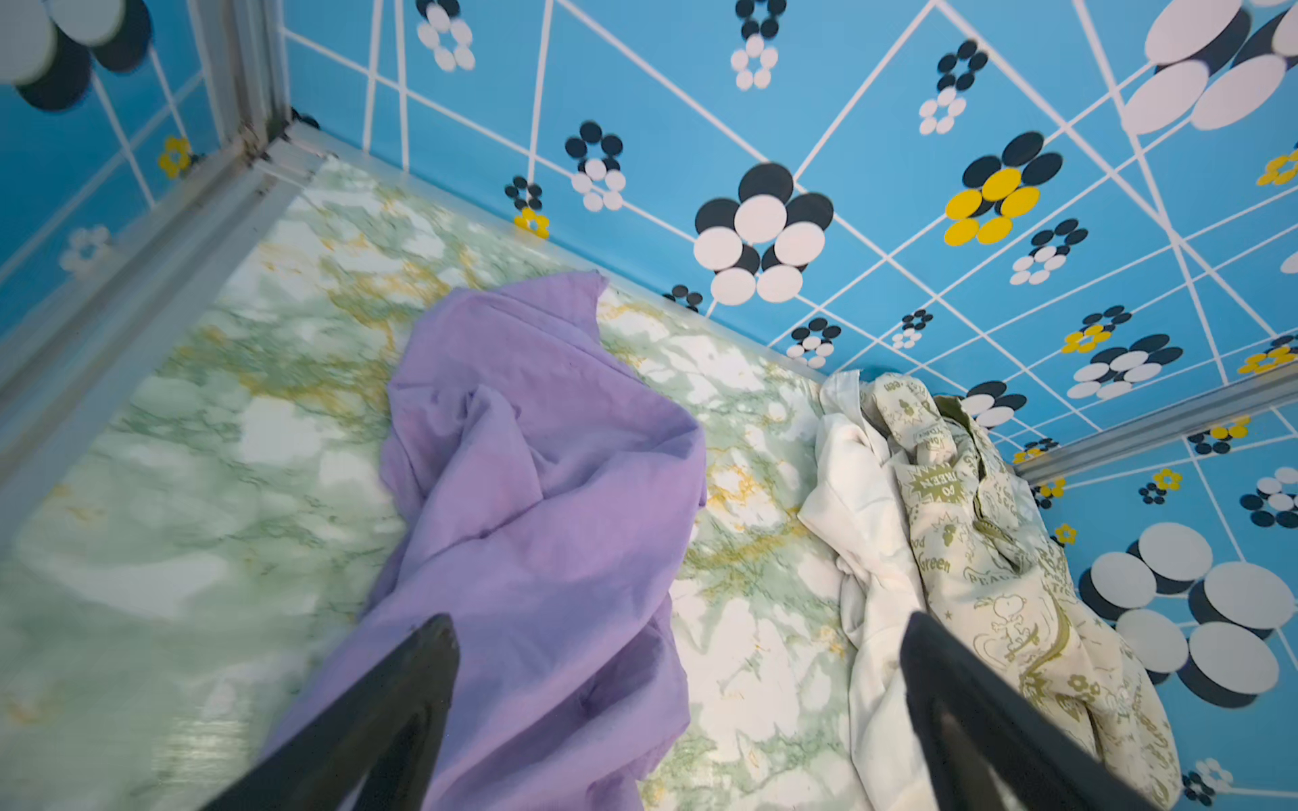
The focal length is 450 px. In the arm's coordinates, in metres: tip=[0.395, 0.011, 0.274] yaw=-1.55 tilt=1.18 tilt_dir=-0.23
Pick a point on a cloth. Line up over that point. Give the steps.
Cloth: pixel (543, 465)
Spot straight below the gripper: (463, 704)
Gap right in the image ≈ 0.020 m
Gap up in the image ≈ 0.137 m
Image right, in the arm's axes = (cos(yaw), sin(yaw)) = (cos(-1.55), sin(-1.55)) = (0.021, -1.000)
Image up, in the arm's axes = (-sin(yaw), cos(yaw)) = (1.000, 0.021)
Move = gap right × image right + gap up × image up = 0.020 × (0.021, -1.000) + 0.137 × (1.000, 0.021) = (0.137, -0.017) m
Goal = tip + move = (0.395, 0.011) + (0.137, -0.017) = (0.532, -0.006) m
Length of the move = √(0.137² + (-0.017)²) = 0.138 m
Already lined up (within 0.02 m)? 0.138 ≥ 0.02, so no
